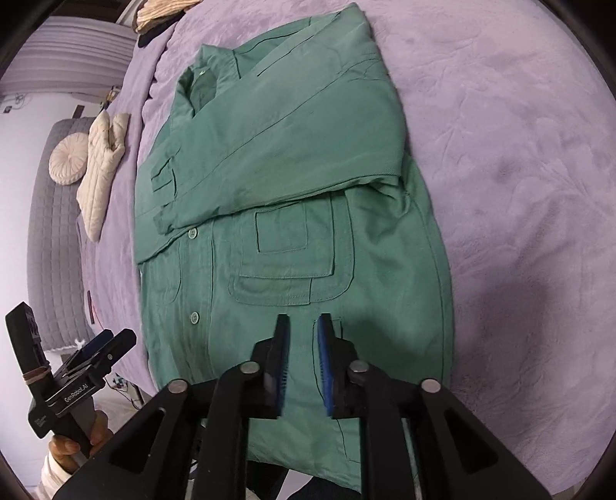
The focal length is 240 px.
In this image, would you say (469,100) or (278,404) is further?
(469,100)

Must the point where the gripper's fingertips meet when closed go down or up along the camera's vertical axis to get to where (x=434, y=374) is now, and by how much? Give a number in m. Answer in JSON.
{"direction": "down", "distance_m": 0.034}

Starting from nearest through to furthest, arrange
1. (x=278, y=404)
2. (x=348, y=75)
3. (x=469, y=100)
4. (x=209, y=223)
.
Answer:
(x=278, y=404)
(x=469, y=100)
(x=348, y=75)
(x=209, y=223)

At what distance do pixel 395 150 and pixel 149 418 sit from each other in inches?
7.30

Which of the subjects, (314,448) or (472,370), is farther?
(314,448)

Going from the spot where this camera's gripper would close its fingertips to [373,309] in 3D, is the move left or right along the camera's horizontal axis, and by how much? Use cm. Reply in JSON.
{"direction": "right", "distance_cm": 4.6}

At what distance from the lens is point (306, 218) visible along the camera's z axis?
0.599 feet

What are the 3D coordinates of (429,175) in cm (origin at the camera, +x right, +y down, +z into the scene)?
(8.2, -5.6, 13.0)

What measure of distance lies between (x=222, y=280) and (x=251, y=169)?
0.12m

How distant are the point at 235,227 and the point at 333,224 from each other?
0.11m

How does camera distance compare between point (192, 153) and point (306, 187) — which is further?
point (192, 153)

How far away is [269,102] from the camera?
20.1 cm

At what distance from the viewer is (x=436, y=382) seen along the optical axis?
65mm

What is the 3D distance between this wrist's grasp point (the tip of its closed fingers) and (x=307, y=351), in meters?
0.06

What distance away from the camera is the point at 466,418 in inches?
1.85

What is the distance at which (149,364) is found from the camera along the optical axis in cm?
38.3

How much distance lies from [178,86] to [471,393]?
0.52 meters

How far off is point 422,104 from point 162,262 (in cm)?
38.6

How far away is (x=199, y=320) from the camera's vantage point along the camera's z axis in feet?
0.83

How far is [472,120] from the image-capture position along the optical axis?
103 millimetres

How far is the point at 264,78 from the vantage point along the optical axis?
202mm

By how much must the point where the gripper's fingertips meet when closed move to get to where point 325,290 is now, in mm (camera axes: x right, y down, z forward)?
(16, -17, 40)

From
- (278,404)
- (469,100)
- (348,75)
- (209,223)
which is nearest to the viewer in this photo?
(278,404)

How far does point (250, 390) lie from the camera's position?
0.233ft

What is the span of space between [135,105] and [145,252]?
50.6cm

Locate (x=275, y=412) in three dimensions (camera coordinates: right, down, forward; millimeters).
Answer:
(-8, 49, 67)

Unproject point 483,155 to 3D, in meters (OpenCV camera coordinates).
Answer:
(0.113, -0.066, 0.103)
